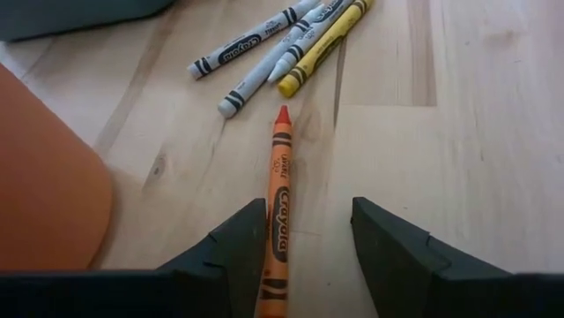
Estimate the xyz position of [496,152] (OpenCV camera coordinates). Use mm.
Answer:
(83, -4, 110)

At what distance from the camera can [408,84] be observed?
134mm

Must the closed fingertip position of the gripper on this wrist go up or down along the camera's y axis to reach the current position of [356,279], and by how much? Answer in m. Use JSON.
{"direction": "down", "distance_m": 0.022}

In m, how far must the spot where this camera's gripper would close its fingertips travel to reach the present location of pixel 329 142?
0.034

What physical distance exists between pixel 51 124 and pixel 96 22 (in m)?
0.148

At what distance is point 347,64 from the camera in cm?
14.7

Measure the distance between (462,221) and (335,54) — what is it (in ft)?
0.329

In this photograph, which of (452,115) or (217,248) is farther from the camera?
(452,115)

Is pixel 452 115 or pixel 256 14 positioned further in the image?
pixel 256 14

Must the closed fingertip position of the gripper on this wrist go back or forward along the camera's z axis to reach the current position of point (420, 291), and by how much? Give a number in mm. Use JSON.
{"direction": "back", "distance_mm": 47}

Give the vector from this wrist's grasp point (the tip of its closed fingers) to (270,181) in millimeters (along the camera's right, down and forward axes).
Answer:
(-16, -11, 10)

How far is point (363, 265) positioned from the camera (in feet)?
0.310

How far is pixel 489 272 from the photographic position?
0.057 meters

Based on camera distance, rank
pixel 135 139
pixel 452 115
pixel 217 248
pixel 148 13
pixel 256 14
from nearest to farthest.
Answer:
pixel 217 248, pixel 452 115, pixel 135 139, pixel 256 14, pixel 148 13

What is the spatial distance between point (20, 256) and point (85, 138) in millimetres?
91

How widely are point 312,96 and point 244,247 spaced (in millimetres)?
92

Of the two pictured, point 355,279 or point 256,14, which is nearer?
point 355,279

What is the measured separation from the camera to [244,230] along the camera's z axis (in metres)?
0.078

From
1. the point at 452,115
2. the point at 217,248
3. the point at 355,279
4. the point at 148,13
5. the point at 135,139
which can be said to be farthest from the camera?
the point at 148,13

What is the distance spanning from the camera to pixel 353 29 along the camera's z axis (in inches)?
6.23

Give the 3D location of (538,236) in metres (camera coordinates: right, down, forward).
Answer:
(0.085, 0.025, 0.094)

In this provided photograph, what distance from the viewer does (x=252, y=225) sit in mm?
82

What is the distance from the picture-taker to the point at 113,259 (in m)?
0.122

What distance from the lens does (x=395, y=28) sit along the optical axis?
15.2cm

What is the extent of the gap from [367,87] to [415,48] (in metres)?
0.034

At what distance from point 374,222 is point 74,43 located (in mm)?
250

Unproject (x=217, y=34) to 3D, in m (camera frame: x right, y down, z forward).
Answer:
(-0.043, -0.082, 0.182)
